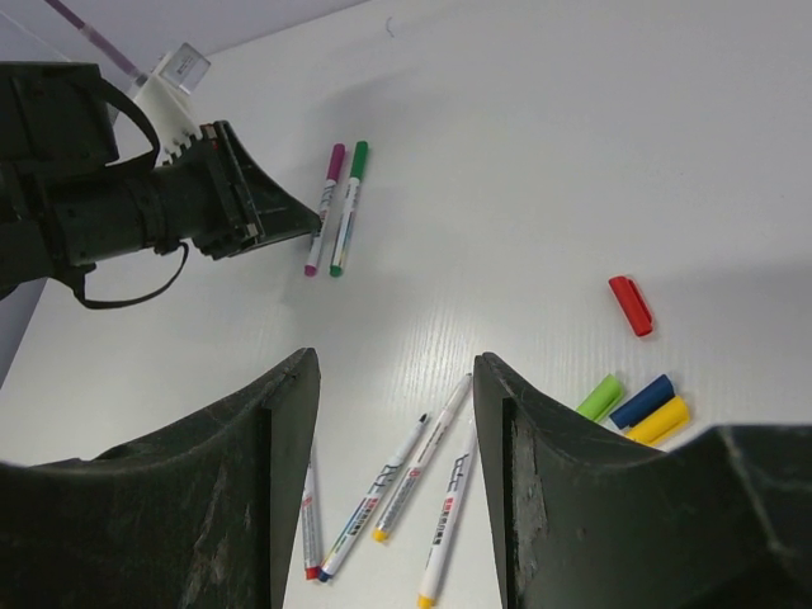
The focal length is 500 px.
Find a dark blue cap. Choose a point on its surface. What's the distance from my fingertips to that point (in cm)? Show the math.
Where the fingertips would meet: at (405, 357), depth ≈ 14.9 cm
Dark blue cap: at (657, 392), depth ≈ 29.2 cm
Forward = object depth - fingertip depth = 29.2 - 14.9 = 14.3 cm
Right of the fingertips ≈ 14.6 cm
Down from the fingertips ≈ 3.7 cm
Total distance = √(forward² + right² + down²) = √(14.3² + 14.6² + 3.7²) = 20.8 cm
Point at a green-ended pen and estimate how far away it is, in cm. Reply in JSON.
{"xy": [359, 159], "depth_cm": 47.9}
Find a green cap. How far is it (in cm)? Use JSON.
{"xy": [607, 393], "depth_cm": 30.5}
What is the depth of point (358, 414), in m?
0.384
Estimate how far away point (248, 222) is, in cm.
37.6
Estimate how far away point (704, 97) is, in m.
0.359
